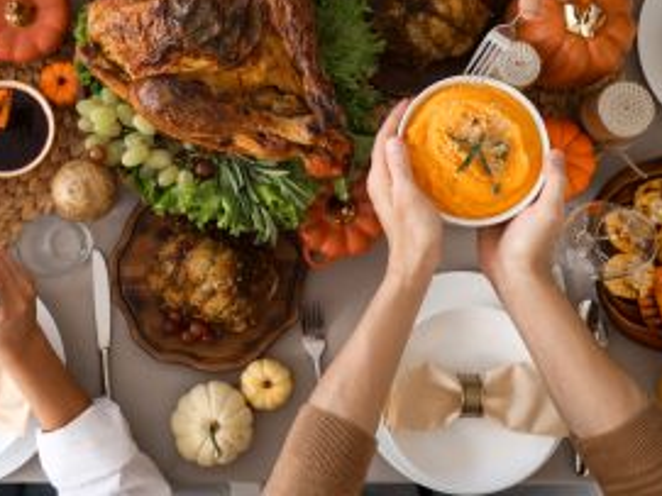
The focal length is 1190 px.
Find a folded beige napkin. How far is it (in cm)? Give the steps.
Location: (497, 399)
Edges: (389, 397), (553, 406)
Size in the image = √((553 − 389)² + (406 − 397)²) = 164 px
True size ≈ 18.6 cm
Distance = focal length × true size / size in the image = 1190 × 18.6 / 164 = 135.0 cm
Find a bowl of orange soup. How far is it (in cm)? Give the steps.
Location: (475, 150)
Edges: (436, 84), (516, 213)
Size in the image = √((516 − 436)² + (213 − 84)²) = 152 px
True size ≈ 16.6 cm
Distance = focal length × true size / size in the image = 1190 × 16.6 / 152 = 130.0 cm
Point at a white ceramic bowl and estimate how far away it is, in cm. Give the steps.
Location: (538, 135)
Edges: (453, 76), (523, 206)
Size in the image = √((523 − 453)² + (206 − 76)²) = 148 px
True size ≈ 16.0 cm
Distance = focal length × true size / size in the image = 1190 × 16.0 / 148 = 128.6 cm
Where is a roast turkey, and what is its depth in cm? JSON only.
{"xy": [218, 50], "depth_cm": 127.4}
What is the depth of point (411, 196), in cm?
127.5
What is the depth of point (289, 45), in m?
1.283
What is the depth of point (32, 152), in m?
1.385
